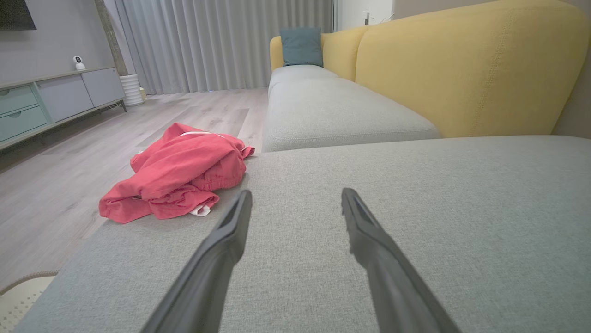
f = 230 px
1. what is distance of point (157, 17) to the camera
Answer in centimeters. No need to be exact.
Around 304 centimeters.
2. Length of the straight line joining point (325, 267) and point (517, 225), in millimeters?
Around 236 millimeters.
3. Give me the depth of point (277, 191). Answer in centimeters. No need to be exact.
Around 34 centimeters.
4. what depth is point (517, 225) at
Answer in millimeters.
Around 255 millimeters.
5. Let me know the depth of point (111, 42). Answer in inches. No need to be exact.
Around 103 inches.
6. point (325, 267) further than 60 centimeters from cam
No.
